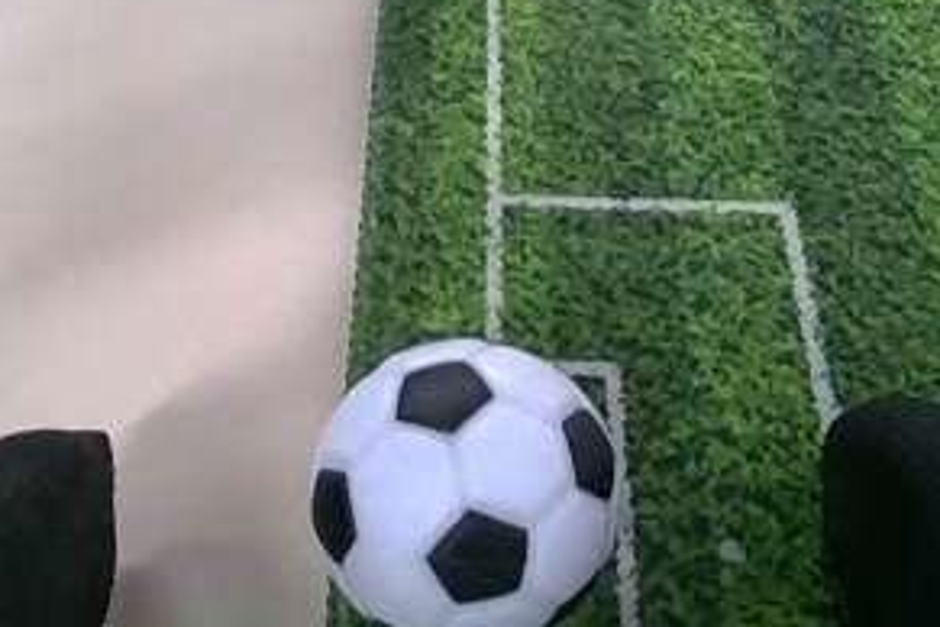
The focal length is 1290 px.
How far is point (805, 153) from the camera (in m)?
0.132
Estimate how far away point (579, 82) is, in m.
0.138
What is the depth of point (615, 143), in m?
0.133
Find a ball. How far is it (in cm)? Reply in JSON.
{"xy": [466, 496], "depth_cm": 8.6}
